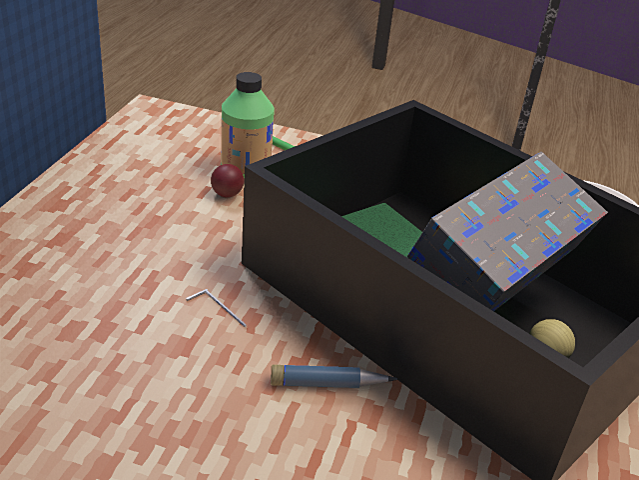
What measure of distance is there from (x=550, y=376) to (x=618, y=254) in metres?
0.257

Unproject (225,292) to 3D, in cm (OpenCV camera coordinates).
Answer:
(-9.6, 5.3, 78.9)

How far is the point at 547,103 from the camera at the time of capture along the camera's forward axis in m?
3.171

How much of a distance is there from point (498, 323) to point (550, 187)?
20.1cm

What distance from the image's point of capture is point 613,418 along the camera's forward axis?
68.3cm

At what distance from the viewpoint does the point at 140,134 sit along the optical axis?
1039 millimetres

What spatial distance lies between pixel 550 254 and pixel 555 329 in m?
0.077

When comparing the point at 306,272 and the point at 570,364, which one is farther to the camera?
the point at 306,272

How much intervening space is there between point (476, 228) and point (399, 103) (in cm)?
243.5

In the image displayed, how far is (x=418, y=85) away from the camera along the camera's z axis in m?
3.207

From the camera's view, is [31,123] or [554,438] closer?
[554,438]

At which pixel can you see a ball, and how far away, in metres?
(227,180), 0.905 metres

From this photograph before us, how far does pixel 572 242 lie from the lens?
729 millimetres

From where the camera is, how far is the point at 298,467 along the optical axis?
62.1cm

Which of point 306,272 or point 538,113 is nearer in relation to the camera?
point 306,272

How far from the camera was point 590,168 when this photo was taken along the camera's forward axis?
2.751m

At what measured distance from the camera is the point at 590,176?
270.3 centimetres

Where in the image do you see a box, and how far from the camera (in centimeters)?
(507,231), 68.9 centimeters

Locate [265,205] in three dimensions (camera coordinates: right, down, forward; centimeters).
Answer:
(-5.3, -3.4, 75.9)
